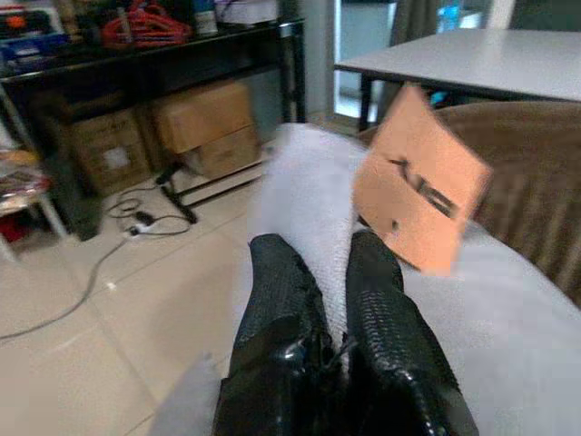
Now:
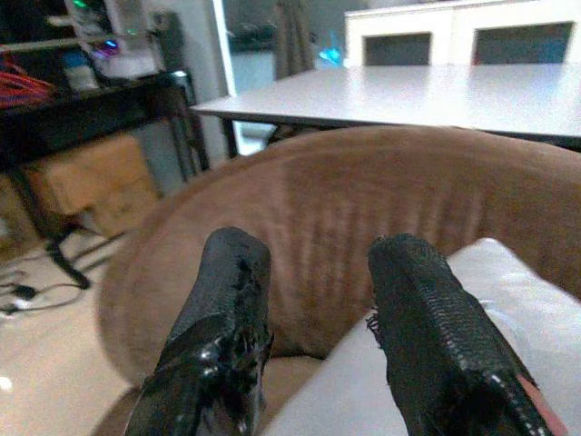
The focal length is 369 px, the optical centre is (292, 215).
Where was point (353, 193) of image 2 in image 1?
[530, 169]
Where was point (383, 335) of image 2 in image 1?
on the gripper
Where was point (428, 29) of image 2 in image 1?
out of view
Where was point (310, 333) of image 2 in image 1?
hidden
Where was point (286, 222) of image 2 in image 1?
hidden
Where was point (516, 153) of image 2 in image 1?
out of view
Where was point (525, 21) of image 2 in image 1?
out of view
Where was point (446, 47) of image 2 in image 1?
out of view
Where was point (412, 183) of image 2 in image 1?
out of view
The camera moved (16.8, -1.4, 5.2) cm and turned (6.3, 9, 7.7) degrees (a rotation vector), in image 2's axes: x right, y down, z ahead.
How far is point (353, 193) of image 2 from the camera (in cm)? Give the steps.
Same point in image 1: (530, 169)
Lens distortion: small
Corrected for the turn = (530, 169) rotated by (-6.3, -9, -7.7) degrees = (448, 187)
Parallax in x = 448 - 353 = 95 px
Pixels from centre = 448 - 292 = 156 px
Depth = (focal length × move right - pixels from centre × move ahead) / parallax = (369 × 16.8 - 156 × 5.2) / 95 = (6199.2 - 811.2) / 95 = 5388 / 95 = 56.7 cm
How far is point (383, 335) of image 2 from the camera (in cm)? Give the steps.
Same point in image 1: it moves with the camera, so can't triangulate
Depth by eye ≈ 8.6 cm
